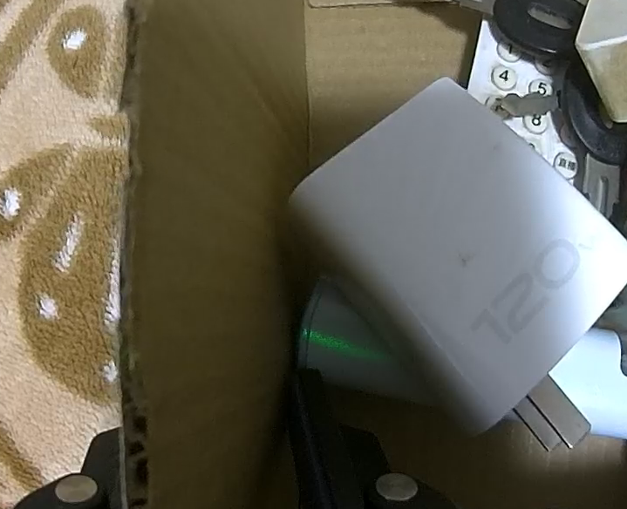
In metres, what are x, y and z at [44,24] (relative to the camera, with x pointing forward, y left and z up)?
(0.209, 0.121, 0.107)

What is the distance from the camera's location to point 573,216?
0.303ft

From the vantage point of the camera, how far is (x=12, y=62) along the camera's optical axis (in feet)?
0.68

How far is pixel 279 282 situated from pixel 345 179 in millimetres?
29

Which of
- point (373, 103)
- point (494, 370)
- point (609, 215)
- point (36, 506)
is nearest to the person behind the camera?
point (36, 506)

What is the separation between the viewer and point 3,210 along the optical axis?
7.64 inches

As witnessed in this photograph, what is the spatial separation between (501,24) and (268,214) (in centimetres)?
8.7

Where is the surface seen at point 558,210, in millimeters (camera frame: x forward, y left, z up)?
(94, -46, 8)

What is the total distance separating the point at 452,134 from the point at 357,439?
63mm

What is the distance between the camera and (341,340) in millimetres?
121

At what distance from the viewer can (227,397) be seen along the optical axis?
0.08 meters

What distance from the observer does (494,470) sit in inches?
5.50

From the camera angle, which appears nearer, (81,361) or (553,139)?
(553,139)

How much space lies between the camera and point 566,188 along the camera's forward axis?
0.10 meters

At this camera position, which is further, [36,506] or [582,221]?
[582,221]

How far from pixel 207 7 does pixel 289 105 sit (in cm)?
6.0

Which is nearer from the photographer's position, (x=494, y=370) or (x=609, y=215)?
(x=494, y=370)

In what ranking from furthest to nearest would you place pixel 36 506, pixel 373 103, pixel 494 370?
pixel 373 103
pixel 494 370
pixel 36 506

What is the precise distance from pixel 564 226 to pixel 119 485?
3.53 inches

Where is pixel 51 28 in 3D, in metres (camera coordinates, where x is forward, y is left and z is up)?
(0.207, 0.115, 0.104)

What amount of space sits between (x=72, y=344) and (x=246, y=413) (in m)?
0.12

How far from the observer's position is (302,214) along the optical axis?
0.11 metres

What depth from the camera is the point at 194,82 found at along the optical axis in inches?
2.85
